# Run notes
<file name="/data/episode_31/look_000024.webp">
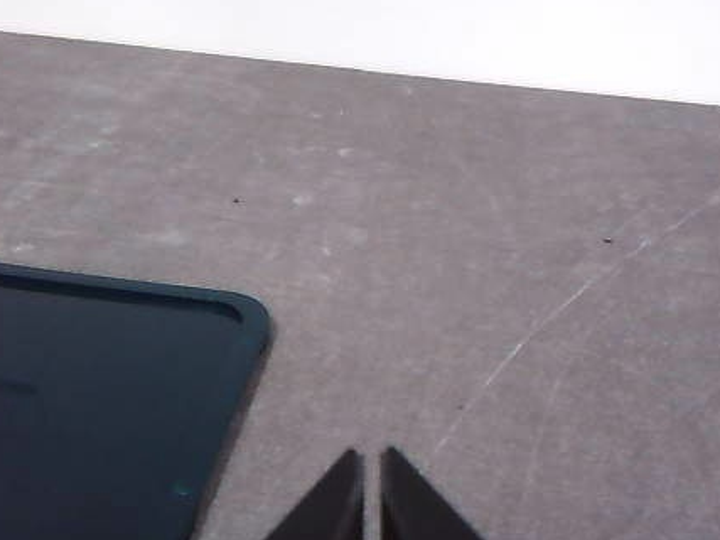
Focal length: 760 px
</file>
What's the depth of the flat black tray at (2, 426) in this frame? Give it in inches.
11.3
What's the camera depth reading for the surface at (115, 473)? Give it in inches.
10.7
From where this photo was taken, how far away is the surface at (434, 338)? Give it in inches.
14.3
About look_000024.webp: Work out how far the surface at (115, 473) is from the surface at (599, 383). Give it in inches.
8.2
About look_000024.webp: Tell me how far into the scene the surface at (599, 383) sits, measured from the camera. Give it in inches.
13.5
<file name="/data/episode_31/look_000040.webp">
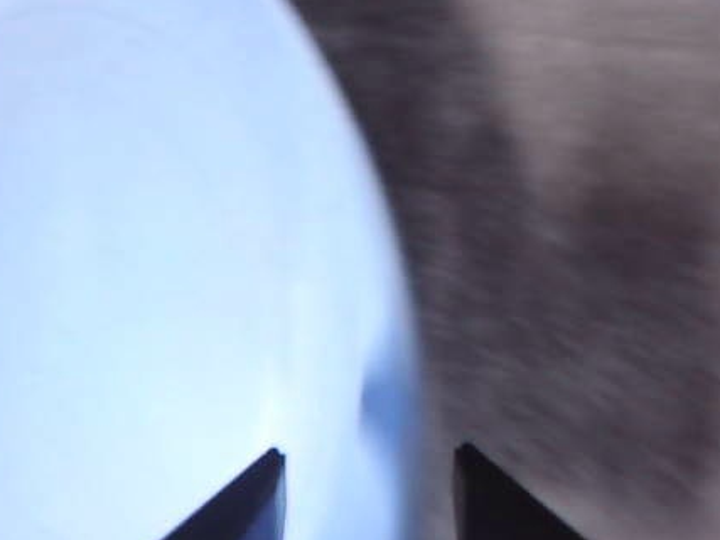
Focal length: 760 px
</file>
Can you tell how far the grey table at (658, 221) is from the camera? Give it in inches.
4.4
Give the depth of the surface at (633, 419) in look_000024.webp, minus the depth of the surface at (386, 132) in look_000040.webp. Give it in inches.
7.6
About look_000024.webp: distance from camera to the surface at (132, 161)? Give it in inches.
20.0
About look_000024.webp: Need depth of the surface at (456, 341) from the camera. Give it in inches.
14.3
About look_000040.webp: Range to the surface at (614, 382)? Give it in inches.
4.6
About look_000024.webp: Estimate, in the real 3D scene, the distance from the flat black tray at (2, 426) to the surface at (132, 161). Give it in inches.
10.1
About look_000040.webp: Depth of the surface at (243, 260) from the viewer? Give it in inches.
5.8
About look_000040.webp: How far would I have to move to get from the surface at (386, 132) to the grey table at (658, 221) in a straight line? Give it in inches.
1.9
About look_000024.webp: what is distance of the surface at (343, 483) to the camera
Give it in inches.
4.2
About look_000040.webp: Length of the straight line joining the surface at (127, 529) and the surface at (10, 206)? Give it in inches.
3.0
